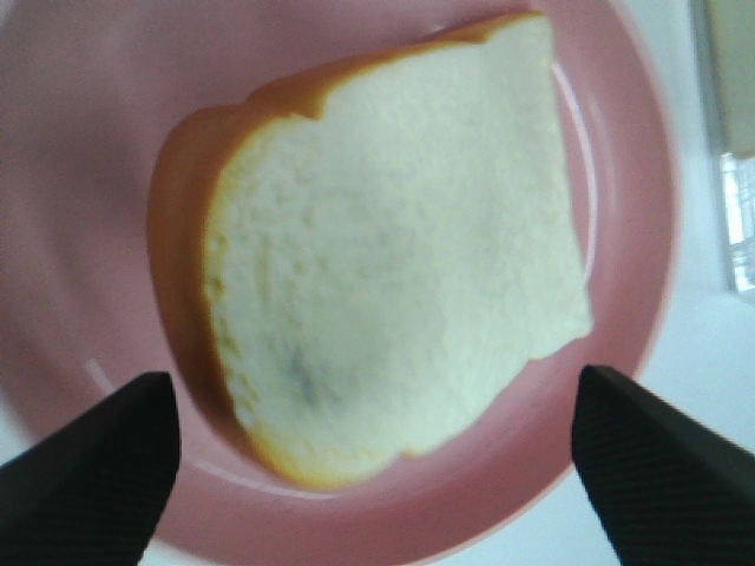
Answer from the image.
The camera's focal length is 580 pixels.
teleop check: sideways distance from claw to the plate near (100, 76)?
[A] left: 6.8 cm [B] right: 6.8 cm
A
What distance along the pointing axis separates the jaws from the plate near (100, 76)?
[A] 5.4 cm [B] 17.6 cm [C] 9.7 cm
A
